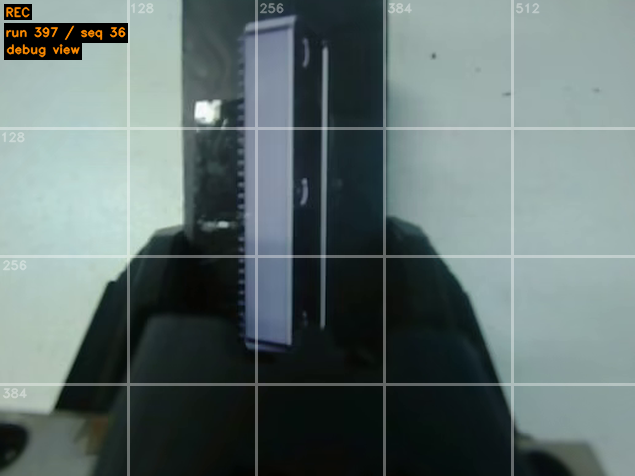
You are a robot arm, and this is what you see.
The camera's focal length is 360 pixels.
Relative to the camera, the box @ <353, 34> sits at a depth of 10 cm.
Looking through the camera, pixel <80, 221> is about 13 cm away.
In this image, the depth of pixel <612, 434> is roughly 13 cm.
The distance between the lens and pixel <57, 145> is 14 cm.
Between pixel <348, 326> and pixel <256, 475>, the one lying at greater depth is pixel <348, 326>.
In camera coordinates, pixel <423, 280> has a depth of 8 cm.
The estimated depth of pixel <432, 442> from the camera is 4 cm.
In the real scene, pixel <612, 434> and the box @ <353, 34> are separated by 16 cm, point to point.
